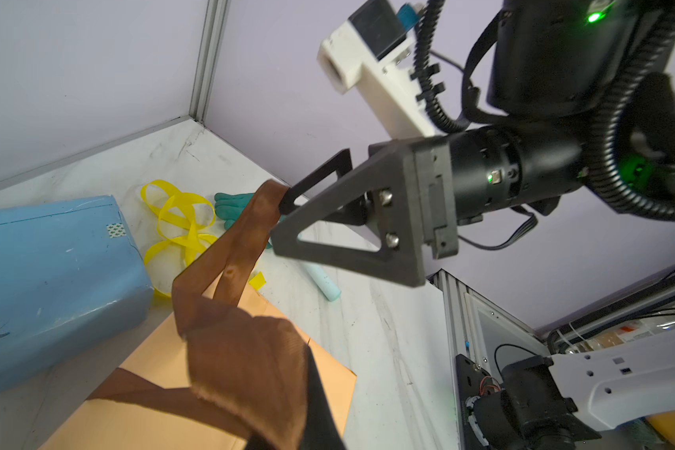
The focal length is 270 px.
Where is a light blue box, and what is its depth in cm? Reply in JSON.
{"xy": [45, 284], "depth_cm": 23.3}
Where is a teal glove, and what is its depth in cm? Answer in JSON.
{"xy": [229, 204], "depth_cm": 46.7}
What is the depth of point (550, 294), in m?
0.615
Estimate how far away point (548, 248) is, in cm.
56.7
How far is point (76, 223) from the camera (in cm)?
27.9
